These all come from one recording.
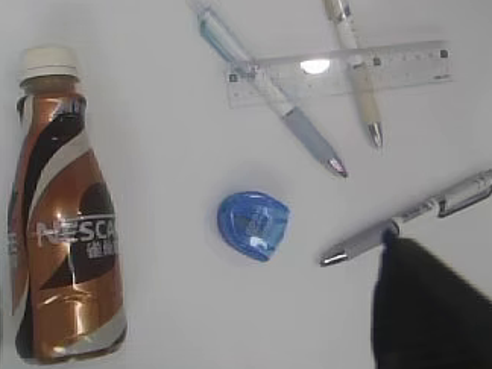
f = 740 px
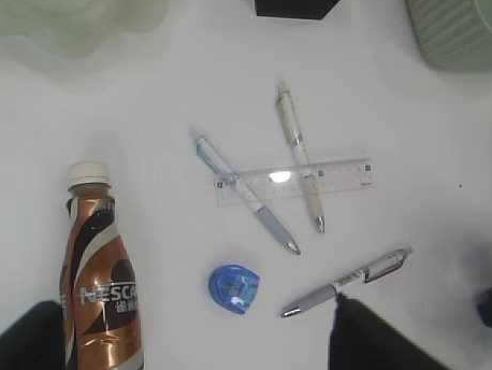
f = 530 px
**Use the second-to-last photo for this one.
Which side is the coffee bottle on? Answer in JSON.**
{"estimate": "left"}

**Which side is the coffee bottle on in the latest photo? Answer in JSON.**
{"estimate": "left"}

